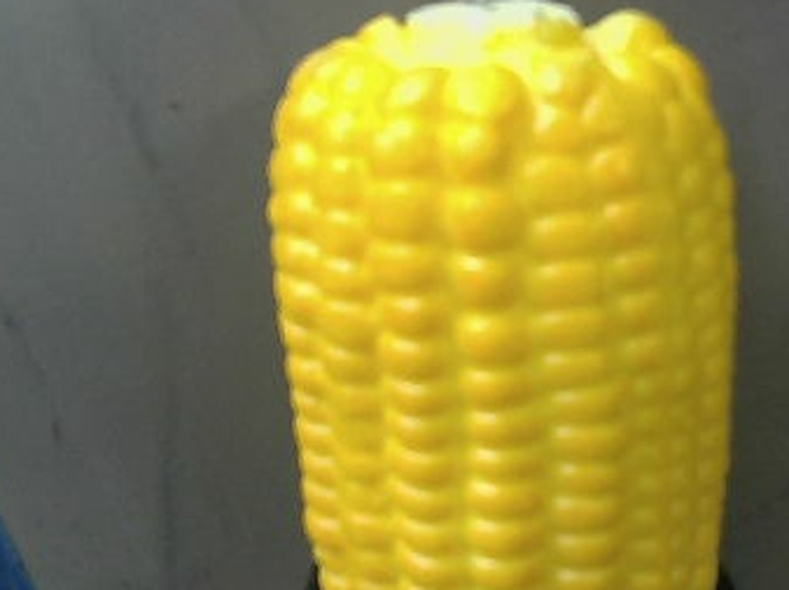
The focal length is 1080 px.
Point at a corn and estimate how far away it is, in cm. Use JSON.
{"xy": [500, 180], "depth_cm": 9.2}
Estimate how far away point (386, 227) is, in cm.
9.6
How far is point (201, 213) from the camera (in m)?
0.150
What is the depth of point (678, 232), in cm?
9.7
